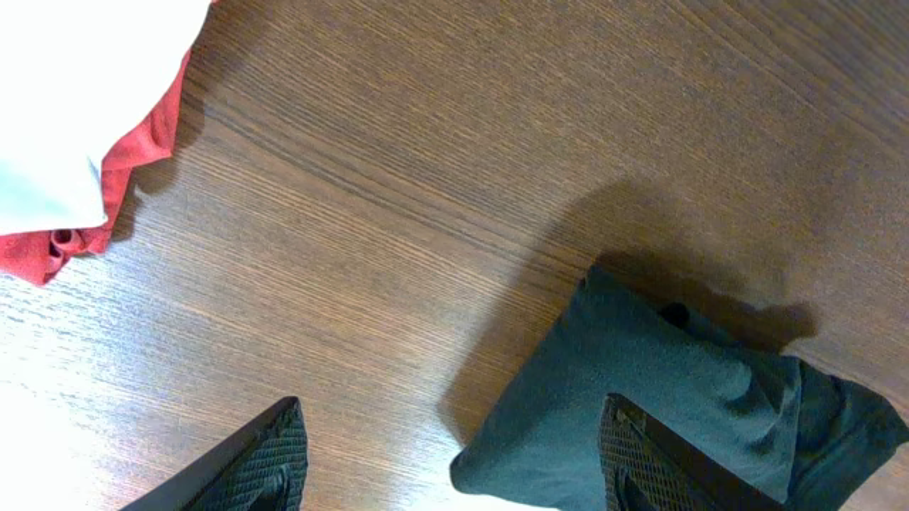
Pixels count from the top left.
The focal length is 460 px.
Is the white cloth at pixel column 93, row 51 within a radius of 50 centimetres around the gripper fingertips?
Yes
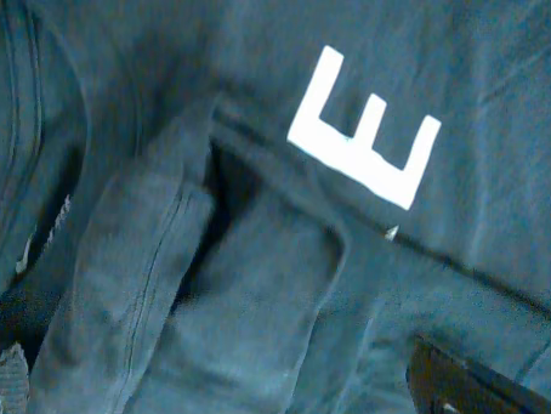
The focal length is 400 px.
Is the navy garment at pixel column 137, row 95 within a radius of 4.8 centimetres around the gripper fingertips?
No
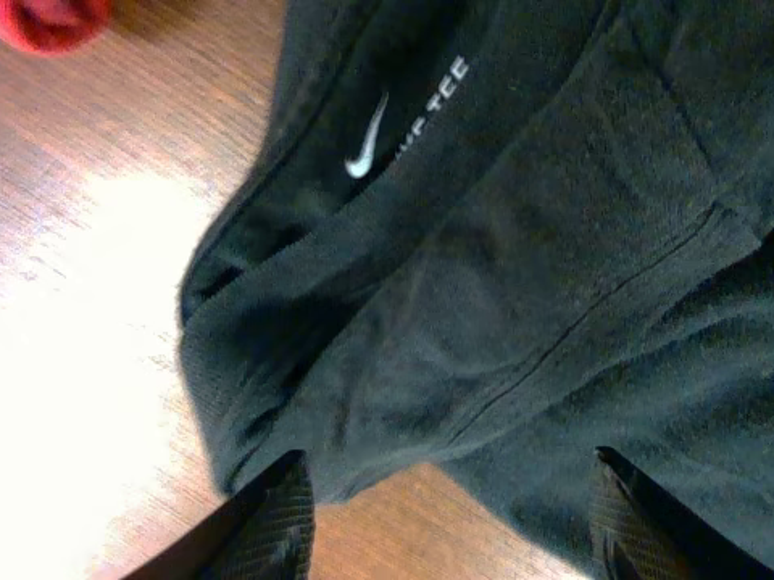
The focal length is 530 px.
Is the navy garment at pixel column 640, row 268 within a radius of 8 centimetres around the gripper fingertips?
Yes
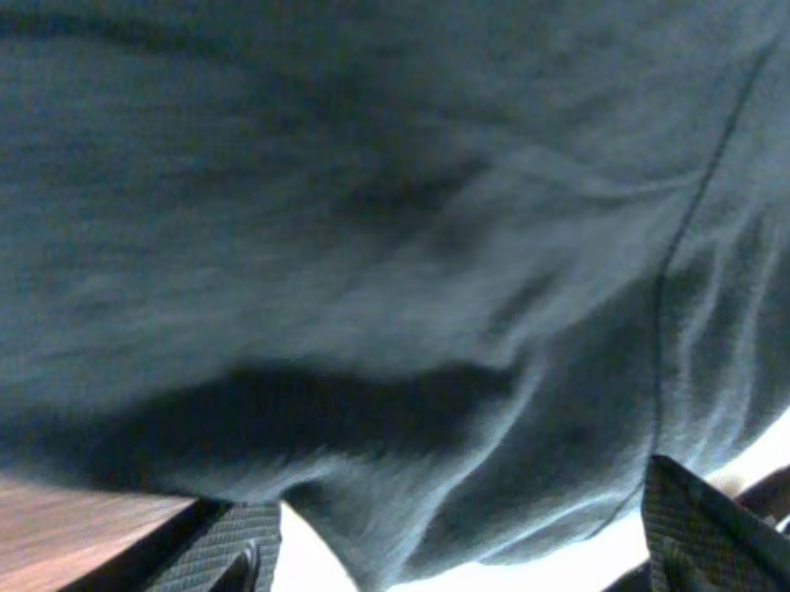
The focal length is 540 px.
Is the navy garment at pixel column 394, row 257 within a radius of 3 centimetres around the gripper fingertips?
No
